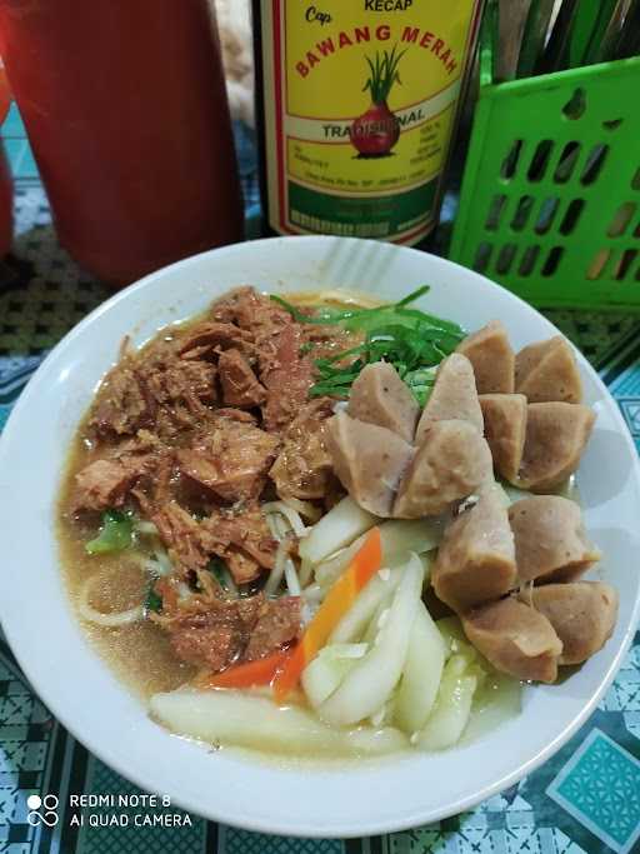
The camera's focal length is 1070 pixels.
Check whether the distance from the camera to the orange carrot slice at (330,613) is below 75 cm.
yes

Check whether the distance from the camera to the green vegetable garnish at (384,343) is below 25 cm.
no

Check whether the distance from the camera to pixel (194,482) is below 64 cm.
yes

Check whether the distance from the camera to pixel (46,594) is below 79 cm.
yes

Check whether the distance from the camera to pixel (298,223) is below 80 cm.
yes

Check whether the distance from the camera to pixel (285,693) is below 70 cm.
yes

